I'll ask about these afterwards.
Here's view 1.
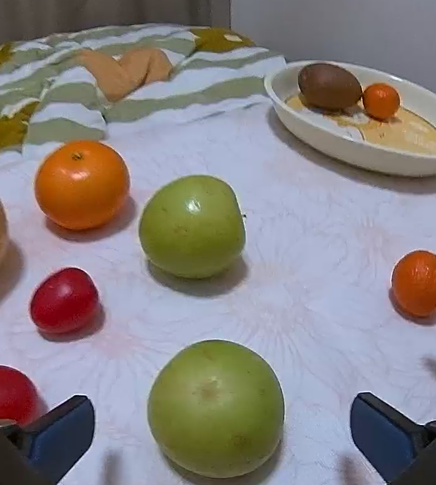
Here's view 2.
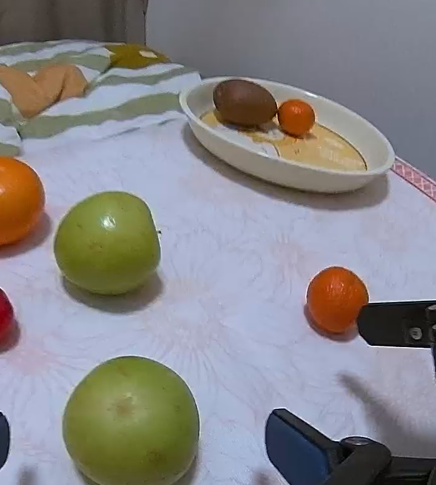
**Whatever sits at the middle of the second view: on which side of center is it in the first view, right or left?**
Right.

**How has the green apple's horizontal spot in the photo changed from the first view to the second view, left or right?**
Left.

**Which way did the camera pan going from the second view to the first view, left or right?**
Left.

